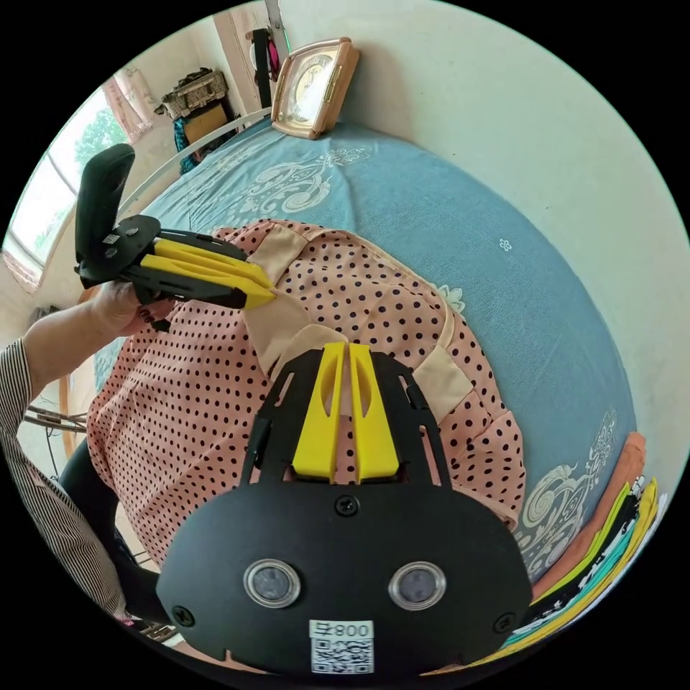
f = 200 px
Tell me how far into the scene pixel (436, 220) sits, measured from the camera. about 22.0cm
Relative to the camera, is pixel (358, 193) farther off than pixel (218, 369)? yes
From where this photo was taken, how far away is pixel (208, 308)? about 21.7cm
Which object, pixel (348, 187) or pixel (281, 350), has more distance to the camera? pixel (348, 187)
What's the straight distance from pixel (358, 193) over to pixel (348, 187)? about 2.5cm
